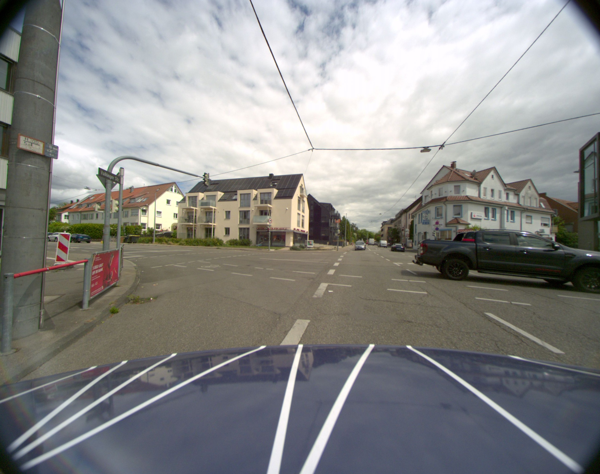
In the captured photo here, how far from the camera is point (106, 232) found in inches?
373

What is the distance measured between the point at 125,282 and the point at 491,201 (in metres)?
41.0

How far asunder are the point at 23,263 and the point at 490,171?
43.7 metres

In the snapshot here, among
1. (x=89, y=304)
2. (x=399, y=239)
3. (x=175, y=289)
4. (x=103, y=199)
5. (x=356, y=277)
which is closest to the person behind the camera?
(x=89, y=304)

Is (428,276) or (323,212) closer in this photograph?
(428,276)

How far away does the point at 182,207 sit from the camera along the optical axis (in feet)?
117

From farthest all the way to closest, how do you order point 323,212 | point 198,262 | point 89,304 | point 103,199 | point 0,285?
1. point 323,212
2. point 198,262
3. point 103,199
4. point 89,304
5. point 0,285

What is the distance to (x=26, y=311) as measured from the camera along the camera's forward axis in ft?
9.70

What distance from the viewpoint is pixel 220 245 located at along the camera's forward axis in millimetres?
30787

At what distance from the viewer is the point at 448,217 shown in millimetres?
29582

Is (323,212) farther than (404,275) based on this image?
Yes

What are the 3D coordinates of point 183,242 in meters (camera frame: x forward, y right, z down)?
(31.46, -17.51, 0.45)

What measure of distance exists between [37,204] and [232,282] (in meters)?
5.17

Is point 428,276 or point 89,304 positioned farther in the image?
point 428,276

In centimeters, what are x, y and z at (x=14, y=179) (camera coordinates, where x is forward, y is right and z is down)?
(283, -385, -80)

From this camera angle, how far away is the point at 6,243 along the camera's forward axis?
279cm

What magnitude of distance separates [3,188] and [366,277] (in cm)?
911

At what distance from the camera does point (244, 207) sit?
34.0 metres

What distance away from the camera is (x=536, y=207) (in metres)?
35.1

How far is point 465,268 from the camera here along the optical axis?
285 inches

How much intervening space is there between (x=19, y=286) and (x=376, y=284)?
791cm

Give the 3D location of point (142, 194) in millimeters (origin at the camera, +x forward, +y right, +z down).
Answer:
(49742, -37499, -10697)

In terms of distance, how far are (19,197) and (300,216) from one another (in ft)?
111
